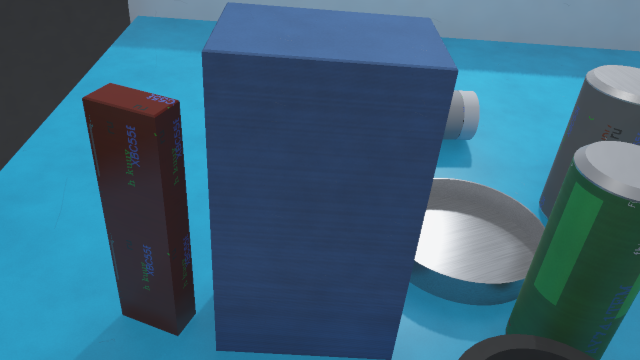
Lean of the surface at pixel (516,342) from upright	90°
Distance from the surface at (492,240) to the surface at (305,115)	9.4 in
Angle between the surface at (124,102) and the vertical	88°
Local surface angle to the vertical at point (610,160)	90°
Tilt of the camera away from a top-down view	56°
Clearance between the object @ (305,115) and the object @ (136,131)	0.7 in
